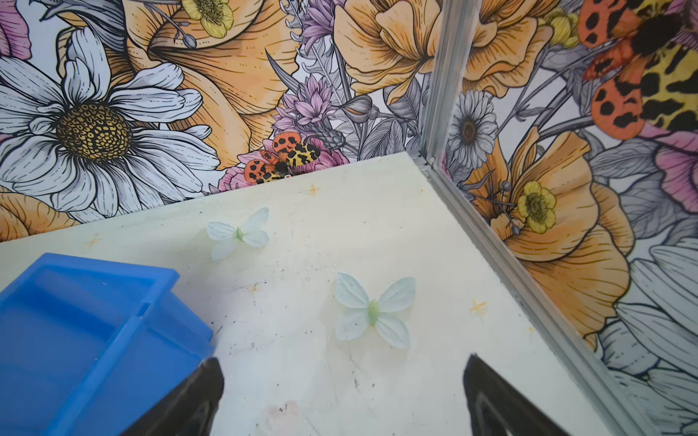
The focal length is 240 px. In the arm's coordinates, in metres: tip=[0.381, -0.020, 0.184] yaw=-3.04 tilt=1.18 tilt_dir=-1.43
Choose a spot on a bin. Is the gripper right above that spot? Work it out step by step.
Bin: pixel (76, 332)
Where the gripper would land: (358, 417)
Gap right in the image ≈ -0.294 m
Gap up in the image ≈ 0.070 m
Image right, in the arm's axes = (cos(yaw), sin(yaw)) = (cos(-3.04), sin(-3.04)) = (-0.995, -0.101)
Image up, in the arm's axes = (-sin(yaw), cos(yaw)) = (0.101, -0.995)
Move = gap right × image right + gap up × image up = -0.294 × (-0.995, -0.101) + 0.070 × (0.101, -0.995) = (0.300, -0.040) m
New position = tip + move = (0.381, -0.020) + (0.300, -0.040) = (0.681, -0.060) m
Distance to move = √(0.300² + (-0.040)²) = 0.303 m
Lined up (within 0.02 m)? 0.303 ≥ 0.02, so no
